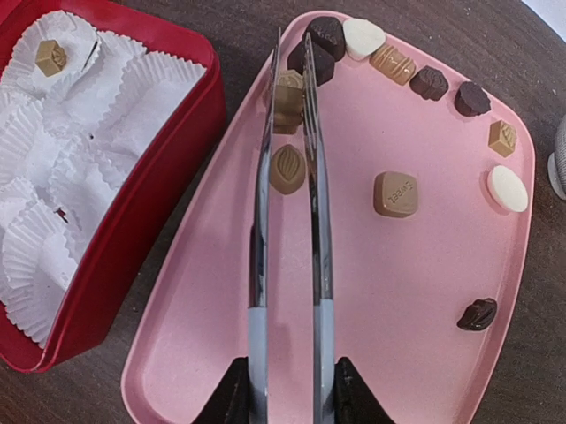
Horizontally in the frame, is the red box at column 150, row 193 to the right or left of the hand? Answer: left
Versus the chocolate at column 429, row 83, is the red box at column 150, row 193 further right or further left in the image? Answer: left
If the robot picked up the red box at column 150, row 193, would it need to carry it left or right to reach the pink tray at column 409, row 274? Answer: right
